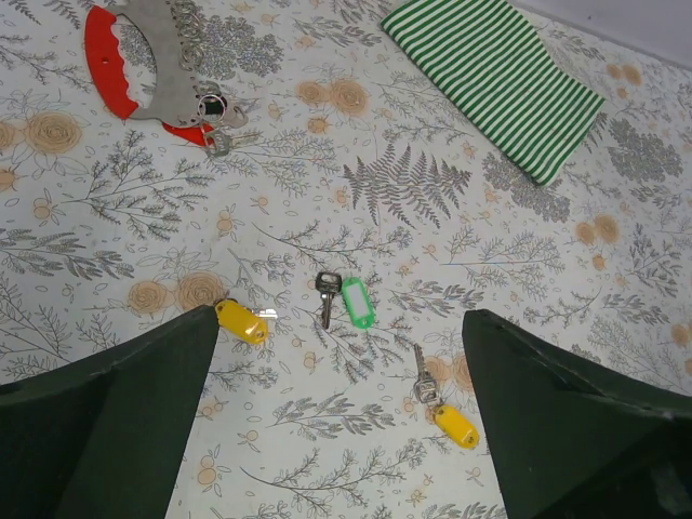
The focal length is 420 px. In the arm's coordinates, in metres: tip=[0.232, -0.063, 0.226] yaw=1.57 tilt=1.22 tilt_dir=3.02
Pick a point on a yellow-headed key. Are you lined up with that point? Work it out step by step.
Yellow-headed key: pixel (242, 320)
Spot straight below the gripper: (255, 368)
Gap right in the image ≈ -0.014 m
Gap up in the image ≈ 0.038 m
Image right, in the arm's axes = (cos(yaw), sin(yaw)) = (cos(1.57), sin(1.57)) = (0.001, 1.000)
Image up, in the arm's axes = (-sin(yaw), cos(yaw)) = (-1.000, 0.001)
Move = gap right × image right + gap up × image up = -0.014 × (0.001, 1.000) + 0.038 × (-1.000, 0.001) = (-0.038, -0.014) m
Target = tip + move = (0.232, -0.063) + (-0.038, -0.014) = (0.194, -0.077) m
Distance to move = √((-0.038)² + (-0.014)²) = 0.040 m
Lined up (within 0.02 m)? 0.040 ≥ 0.02, so no
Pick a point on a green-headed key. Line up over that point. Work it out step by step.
Green-headed key: pixel (356, 300)
Spot straight below the gripper: (255, 368)
Gap right in the image ≈ 0.086 m
Gap up in the image ≈ 0.064 m
Image right, in the arm's axes = (cos(yaw), sin(yaw)) = (cos(1.57), sin(1.57)) = (0.001, 1.000)
Image up, in the arm's axes = (-sin(yaw), cos(yaw)) = (-1.000, 0.001)
Move = gap right × image right + gap up × image up = 0.086 × (0.001, 1.000) + 0.064 × (-1.000, 0.001) = (-0.064, 0.086) m
Target = tip + move = (0.232, -0.063) + (-0.064, 0.086) = (0.168, 0.023) m
Distance to move = √((-0.064)² + 0.086²) = 0.107 m
Lined up before the move (within 0.02 m)? 0.107 ≥ 0.02, so no
